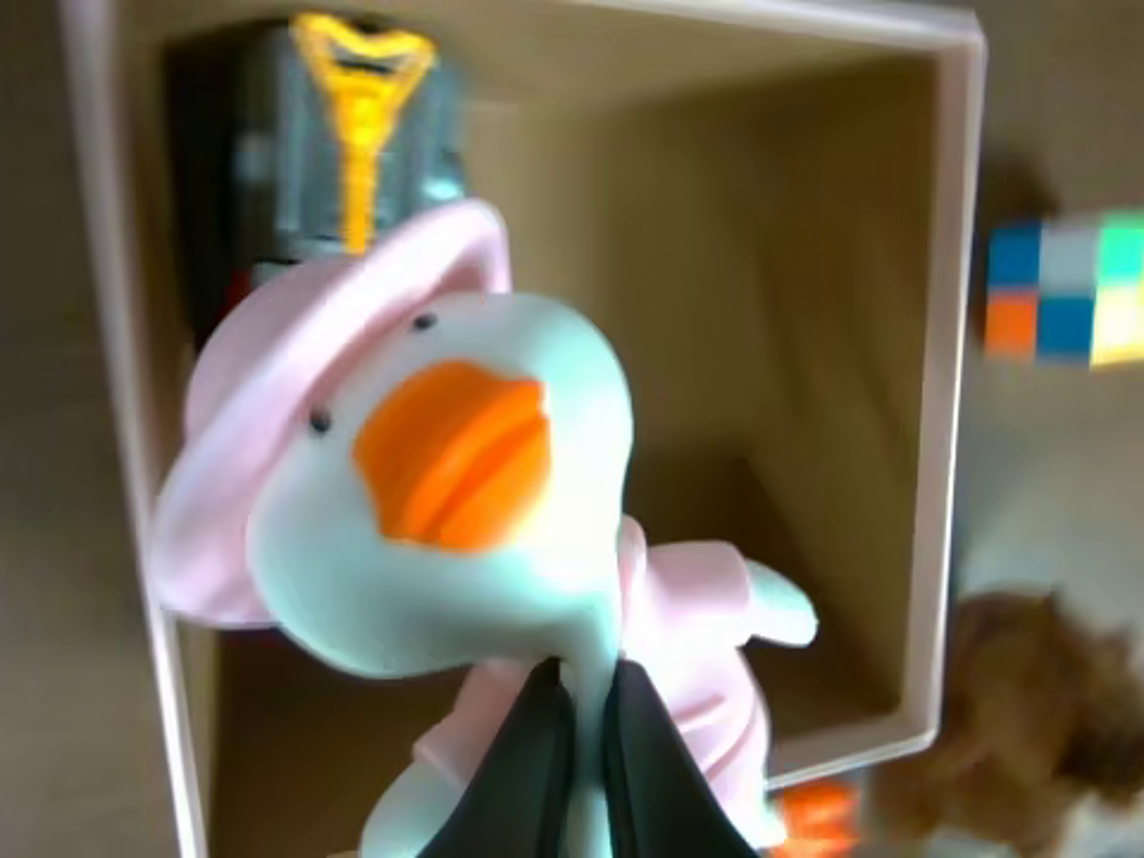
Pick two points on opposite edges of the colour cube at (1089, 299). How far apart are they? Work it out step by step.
Physical span ≈ 5.4 cm
Opposite edges: (1089, 218), (1089, 363)
Span in the image = 363 - 218 = 145 px
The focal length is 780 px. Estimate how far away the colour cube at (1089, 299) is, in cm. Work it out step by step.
Distance = focal length * physical span / span in the image = 780 * 5.4 / 145 = 29.0 cm
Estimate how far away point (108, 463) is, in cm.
22.5
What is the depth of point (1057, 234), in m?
0.296
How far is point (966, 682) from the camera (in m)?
0.287
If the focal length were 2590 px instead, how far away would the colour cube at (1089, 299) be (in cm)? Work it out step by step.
Distance = focal length * physical span / span in the image = 2590 * 5.4 / 145 = 96.5 cm
